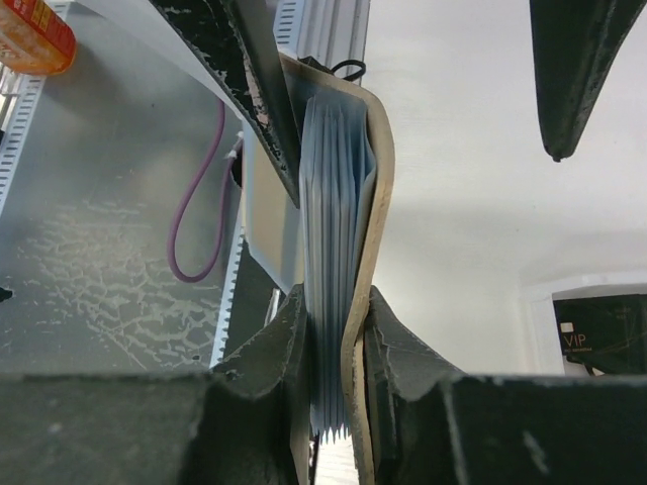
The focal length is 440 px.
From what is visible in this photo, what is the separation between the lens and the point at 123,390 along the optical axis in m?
0.034

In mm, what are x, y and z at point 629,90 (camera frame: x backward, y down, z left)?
(-477, -173, -347)

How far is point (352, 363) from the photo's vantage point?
0.368ft

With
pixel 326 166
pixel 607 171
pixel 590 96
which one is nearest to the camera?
pixel 326 166

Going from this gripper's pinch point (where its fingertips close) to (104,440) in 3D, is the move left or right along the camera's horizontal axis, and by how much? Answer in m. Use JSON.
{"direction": "left", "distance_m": 0.021}

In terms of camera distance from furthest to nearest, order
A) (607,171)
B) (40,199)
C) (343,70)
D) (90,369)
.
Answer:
(40,199), (343,70), (90,369), (607,171)

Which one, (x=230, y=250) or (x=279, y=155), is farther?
(x=230, y=250)

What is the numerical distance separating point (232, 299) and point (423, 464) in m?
0.473

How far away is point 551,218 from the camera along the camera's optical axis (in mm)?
457

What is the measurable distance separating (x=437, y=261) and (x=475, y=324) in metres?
0.077

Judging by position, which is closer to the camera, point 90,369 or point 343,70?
point 90,369

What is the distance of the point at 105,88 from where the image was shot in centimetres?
62.7

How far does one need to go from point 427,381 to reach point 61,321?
22.72 inches

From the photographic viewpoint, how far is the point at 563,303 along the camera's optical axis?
0.428m

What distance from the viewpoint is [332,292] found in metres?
0.109

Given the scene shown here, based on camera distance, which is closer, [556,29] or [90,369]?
[556,29]

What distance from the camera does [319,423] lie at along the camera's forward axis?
4.82 inches

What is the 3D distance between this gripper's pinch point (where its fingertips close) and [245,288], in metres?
0.366

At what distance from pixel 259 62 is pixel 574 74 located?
0.092 meters

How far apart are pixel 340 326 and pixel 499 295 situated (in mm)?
382

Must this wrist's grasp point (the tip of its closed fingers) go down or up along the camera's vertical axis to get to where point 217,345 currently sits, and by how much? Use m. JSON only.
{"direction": "down", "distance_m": 0.097}

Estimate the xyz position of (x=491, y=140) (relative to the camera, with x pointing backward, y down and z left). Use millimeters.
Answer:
(-494, -117, -194)

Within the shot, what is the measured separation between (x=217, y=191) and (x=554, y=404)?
53.9cm

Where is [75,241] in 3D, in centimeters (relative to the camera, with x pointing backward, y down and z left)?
(-56.5, -0.1, 31.4)

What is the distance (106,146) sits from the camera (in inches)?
23.54

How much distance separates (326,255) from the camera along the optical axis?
0.345 feet

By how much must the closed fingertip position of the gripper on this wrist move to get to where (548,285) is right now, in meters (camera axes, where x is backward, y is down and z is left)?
(-0.283, 0.026, -0.224)
